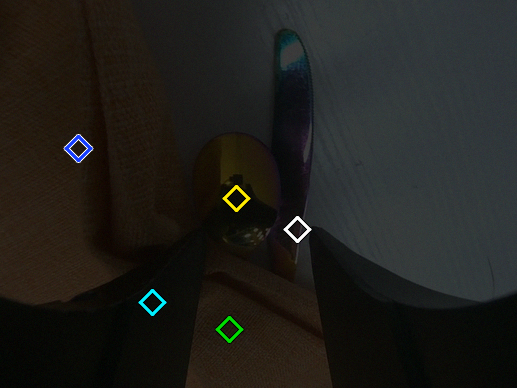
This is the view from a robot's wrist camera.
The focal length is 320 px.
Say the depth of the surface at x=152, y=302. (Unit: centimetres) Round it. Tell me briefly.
8cm or so.
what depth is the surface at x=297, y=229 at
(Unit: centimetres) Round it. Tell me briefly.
16cm from the camera.
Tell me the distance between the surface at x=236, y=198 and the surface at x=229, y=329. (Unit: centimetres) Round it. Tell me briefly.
Straight line: 8cm.
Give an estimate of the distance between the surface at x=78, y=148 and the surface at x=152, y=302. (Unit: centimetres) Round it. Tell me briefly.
Around 9cm, point to point.
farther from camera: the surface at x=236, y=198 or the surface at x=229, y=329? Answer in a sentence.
That would be the surface at x=229, y=329.
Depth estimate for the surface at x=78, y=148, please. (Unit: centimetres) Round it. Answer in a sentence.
I'd say 13cm.
